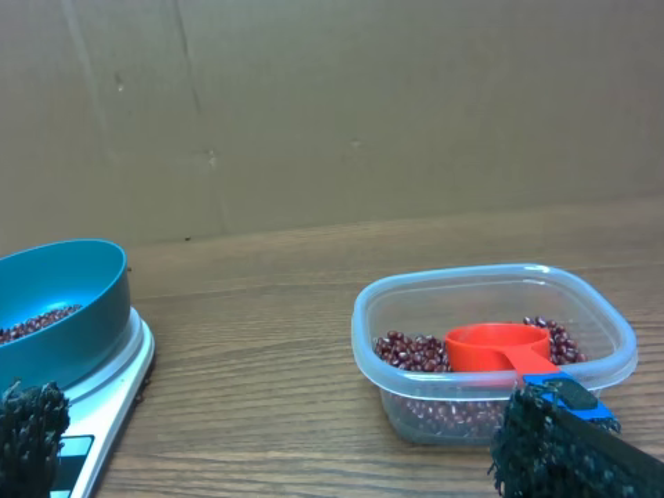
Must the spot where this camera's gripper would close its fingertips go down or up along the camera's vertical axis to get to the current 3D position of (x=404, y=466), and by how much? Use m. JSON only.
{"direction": "down", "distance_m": 0.102}

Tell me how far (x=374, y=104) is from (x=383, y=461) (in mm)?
412

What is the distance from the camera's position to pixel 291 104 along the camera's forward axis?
1.830 ft

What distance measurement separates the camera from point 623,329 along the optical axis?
274 millimetres

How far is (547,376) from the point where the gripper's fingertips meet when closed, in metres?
0.179

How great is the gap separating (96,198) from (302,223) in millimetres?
301

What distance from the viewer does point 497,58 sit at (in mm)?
535

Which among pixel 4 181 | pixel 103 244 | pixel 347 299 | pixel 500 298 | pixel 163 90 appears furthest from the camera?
pixel 4 181

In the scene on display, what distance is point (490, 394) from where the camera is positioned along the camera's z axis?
9.81 inches

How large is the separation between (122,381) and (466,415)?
25.8 cm

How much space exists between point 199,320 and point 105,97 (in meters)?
0.327

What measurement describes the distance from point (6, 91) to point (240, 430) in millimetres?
547

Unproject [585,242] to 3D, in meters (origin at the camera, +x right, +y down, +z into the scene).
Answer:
(0.274, -0.007, 0.516)

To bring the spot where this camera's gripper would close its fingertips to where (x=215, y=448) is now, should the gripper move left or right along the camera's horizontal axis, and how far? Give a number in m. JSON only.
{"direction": "left", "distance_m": 0.072}

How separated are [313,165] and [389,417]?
36.9 centimetres

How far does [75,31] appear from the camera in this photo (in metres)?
0.518

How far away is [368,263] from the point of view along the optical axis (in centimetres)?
52.4

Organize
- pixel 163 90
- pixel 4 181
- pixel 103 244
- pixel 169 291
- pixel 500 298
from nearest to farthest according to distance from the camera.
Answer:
pixel 500 298, pixel 103 244, pixel 169 291, pixel 163 90, pixel 4 181

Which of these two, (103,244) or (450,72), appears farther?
(450,72)

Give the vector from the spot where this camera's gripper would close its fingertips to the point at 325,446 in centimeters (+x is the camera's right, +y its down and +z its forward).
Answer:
(0.5, 9.9, 21.1)

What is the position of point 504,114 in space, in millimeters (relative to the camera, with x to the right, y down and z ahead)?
(206, -163, 563)

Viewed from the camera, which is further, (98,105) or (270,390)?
(98,105)

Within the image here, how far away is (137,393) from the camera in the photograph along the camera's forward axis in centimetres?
36.4

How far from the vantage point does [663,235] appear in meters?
0.511

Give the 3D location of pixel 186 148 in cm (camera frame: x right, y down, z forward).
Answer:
(-19.5, -13.4, 58.4)

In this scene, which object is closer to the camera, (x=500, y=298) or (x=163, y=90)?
(x=500, y=298)

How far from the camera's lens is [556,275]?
1.086 ft
